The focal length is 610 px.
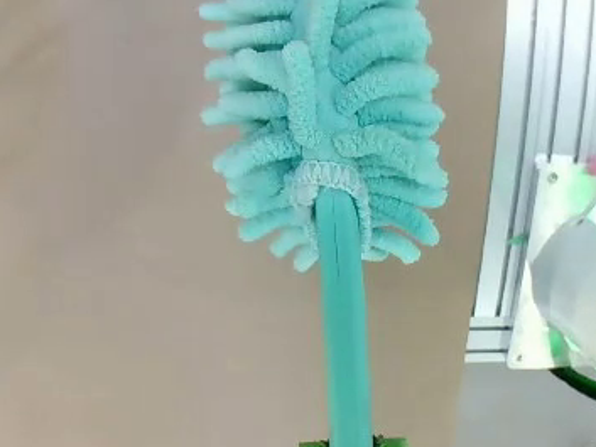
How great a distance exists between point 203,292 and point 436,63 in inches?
9.53

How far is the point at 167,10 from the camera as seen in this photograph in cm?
39.4

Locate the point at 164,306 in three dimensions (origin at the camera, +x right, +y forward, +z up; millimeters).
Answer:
(-105, 471, -64)

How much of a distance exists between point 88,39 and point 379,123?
1.044ft

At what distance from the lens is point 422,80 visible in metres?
0.15

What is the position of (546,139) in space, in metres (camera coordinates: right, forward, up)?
(0.241, 0.565, 0.087)

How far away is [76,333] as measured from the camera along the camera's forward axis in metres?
0.48

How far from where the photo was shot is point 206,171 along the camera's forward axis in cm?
43.4

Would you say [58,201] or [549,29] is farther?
[549,29]

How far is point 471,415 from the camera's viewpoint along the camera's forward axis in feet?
5.10

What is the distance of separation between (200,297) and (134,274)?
0.179ft

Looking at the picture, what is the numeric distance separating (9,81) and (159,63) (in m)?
0.11

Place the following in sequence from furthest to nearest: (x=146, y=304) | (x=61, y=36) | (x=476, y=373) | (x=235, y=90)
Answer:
(x=476, y=373), (x=146, y=304), (x=61, y=36), (x=235, y=90)

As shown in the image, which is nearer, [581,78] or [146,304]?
[146,304]

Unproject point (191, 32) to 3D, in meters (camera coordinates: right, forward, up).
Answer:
(-0.072, 0.400, 0.130)

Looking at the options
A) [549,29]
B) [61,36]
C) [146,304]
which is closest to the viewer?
[61,36]

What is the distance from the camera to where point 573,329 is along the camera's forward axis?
1.789 feet

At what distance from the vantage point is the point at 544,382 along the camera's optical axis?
59.76 inches

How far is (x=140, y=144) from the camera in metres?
0.43

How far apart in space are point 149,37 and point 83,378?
0.947 ft

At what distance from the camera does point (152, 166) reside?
43.2 cm

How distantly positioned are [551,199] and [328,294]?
1.670 ft

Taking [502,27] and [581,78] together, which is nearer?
[502,27]
